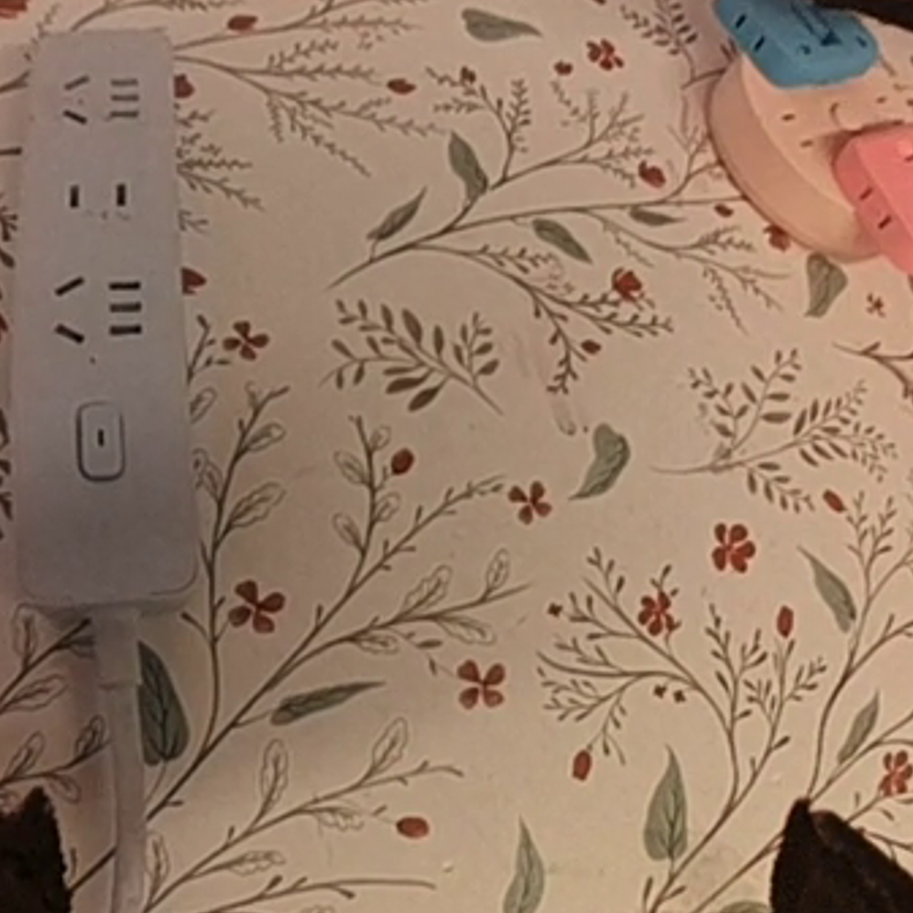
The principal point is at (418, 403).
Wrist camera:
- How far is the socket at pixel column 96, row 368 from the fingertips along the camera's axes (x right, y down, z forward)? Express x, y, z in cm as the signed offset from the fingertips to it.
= (-7.8, -6.0, 12.2)
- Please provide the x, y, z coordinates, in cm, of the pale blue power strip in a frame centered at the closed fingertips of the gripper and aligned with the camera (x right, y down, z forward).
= (14.6, -19.1, 22.5)
